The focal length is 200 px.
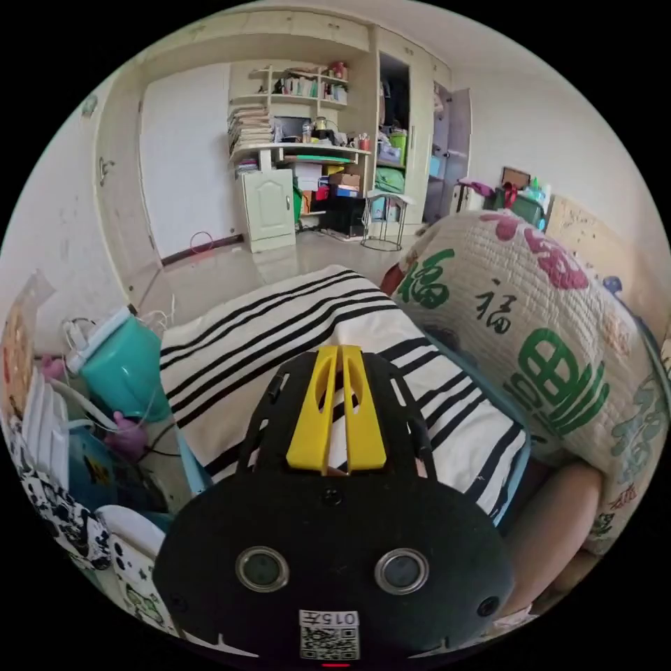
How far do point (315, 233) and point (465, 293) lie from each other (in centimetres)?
250.2

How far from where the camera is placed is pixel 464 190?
6.143 ft

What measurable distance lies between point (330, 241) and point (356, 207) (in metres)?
0.512

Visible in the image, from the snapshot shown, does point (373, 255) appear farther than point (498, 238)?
Yes

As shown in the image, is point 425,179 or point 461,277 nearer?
point 461,277

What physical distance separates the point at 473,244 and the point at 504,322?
15.5 centimetres

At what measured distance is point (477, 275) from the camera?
280 mm

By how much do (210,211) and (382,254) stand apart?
2103mm

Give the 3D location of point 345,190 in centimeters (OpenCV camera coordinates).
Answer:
(7.0, -175.8, 186.3)

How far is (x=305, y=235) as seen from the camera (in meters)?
2.252

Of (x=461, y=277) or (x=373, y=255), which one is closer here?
(x=461, y=277)

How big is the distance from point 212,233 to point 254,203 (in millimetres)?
798

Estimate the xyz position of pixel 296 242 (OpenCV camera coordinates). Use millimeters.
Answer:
(-492, -1149, 2053)

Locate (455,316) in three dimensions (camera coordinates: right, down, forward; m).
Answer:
(0.206, -0.047, 0.312)

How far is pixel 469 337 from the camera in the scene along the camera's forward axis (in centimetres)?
29.4

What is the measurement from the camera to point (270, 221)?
1756 mm

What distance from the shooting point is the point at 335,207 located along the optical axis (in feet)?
6.926

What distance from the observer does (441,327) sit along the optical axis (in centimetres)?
33.6

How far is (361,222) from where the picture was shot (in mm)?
2090

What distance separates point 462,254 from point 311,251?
1.804 m

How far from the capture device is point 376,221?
229.1cm
